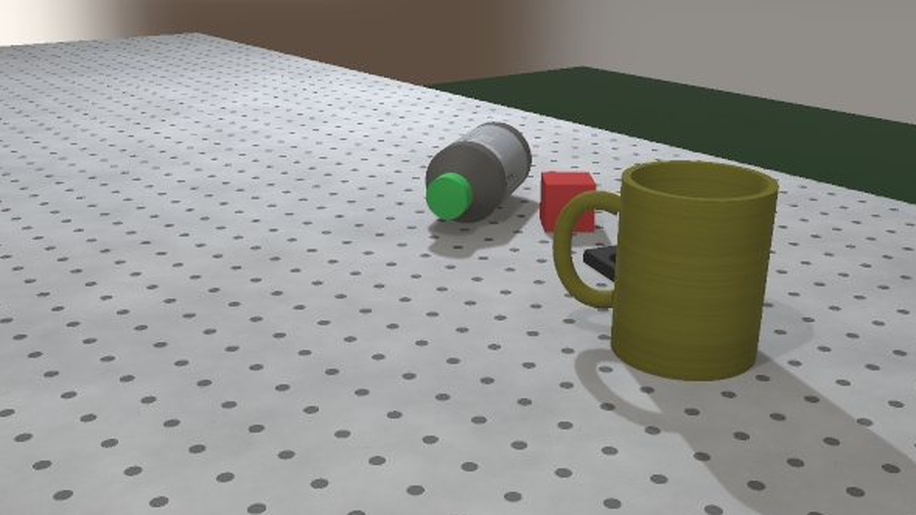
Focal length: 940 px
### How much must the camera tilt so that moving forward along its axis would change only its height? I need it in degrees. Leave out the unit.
70

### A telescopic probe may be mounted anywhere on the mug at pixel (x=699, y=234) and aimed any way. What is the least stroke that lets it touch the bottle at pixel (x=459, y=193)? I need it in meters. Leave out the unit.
0.15

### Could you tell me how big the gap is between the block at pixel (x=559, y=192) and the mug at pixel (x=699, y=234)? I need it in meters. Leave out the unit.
0.16

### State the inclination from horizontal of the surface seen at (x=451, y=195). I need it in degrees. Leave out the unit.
90

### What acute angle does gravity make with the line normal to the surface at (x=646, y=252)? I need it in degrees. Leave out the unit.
90

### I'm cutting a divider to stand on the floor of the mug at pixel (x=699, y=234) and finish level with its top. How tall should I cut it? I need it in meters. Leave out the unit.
0.09

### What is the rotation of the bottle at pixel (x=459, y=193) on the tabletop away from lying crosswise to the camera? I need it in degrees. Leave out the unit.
71

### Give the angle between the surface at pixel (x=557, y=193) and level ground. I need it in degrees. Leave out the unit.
88

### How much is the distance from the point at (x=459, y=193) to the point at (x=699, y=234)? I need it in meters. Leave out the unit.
0.24

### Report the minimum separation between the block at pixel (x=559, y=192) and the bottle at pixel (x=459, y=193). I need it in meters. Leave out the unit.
0.02

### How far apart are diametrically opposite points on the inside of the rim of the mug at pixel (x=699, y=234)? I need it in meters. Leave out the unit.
0.07

